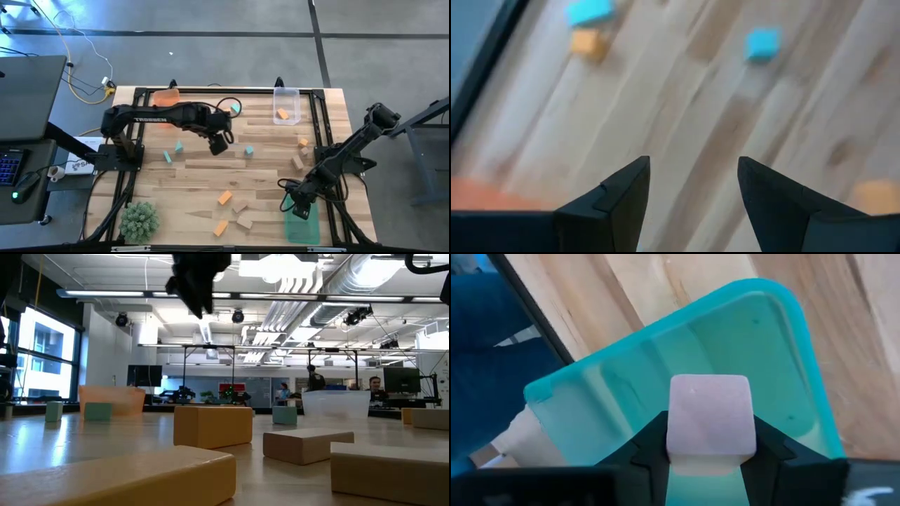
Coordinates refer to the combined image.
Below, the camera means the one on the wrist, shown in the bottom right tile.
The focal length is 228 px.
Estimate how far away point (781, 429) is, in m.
0.17
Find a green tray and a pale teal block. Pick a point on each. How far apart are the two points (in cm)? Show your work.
Green tray: pixel (780, 415), depth ≈ 16.4 cm
Pale teal block: pixel (710, 416), depth ≈ 8.0 cm
Gap in the image plane ≈ 6.4 cm
Depth gap = 16.4 - 8.0 = 8.4 cm
Distance = √(gap in the image plane² + depth gap²) = √(6.4² + 8.4²) = 10.6 cm
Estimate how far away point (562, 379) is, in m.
0.18
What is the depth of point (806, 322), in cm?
13.3
